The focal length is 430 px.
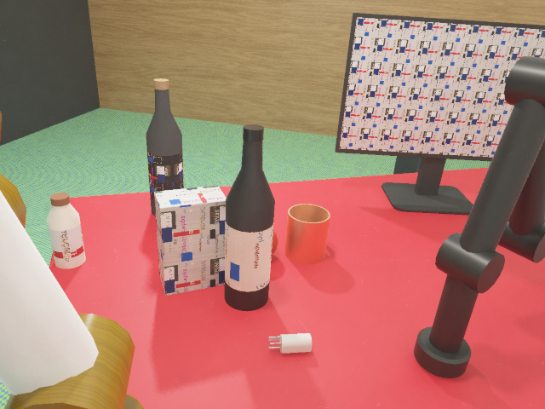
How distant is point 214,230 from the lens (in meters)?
0.717

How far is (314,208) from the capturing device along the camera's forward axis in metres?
0.880

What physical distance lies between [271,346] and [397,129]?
2.216 ft

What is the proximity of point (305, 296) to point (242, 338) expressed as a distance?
150 mm

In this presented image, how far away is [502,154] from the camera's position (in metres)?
0.511

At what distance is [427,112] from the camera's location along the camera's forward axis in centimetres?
105.8

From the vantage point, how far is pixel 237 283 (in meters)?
0.693

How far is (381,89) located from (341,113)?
109mm

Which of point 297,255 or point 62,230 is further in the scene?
point 297,255

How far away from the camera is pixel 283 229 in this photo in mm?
970

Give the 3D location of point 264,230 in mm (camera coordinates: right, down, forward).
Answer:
(-12, 39, 657)

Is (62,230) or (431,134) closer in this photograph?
(62,230)

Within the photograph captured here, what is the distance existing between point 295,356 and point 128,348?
259mm

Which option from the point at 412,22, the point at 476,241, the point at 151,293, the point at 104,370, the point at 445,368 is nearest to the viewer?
the point at 104,370

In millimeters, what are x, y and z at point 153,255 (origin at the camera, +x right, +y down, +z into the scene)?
(-233, 99, 846)

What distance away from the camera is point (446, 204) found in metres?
1.124

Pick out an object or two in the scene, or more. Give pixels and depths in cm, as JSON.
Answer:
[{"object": "box", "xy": [191, 238], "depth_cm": 70.7}, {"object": "plug", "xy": [292, 342], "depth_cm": 62.4}, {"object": "bottle", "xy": [249, 228], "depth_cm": 64.6}]

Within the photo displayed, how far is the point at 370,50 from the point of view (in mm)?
995
